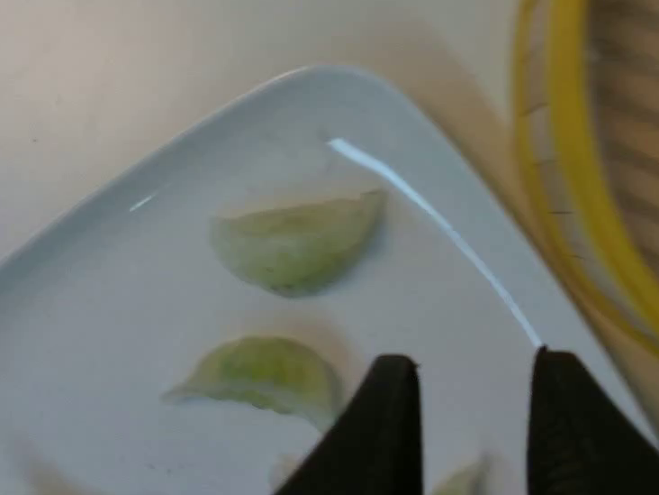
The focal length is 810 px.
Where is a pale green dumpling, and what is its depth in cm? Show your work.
Location: (285, 249)
Endpoints: (222, 262), (371, 237)
Span in pixels = √((371 − 222)² + (262 − 237)²) = 151 px
Physical span ≈ 5.3 cm
Depth = focal length × physical span ÷ span in pixels = 810 × 5.3 ÷ 151 = 28.4 cm
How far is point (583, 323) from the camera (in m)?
0.30
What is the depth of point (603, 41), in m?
0.28
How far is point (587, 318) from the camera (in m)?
0.31
